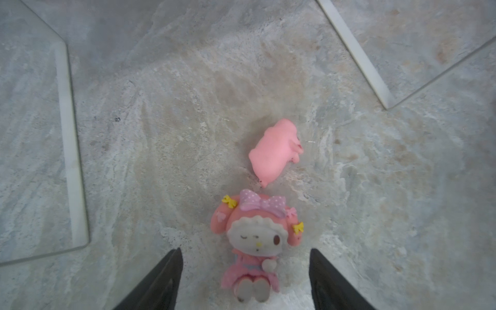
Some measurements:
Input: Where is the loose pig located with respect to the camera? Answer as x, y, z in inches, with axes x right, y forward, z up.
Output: [0.9, 4.8, 0.2]
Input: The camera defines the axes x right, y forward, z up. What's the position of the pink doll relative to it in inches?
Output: [0.2, 4.0, -1.8]
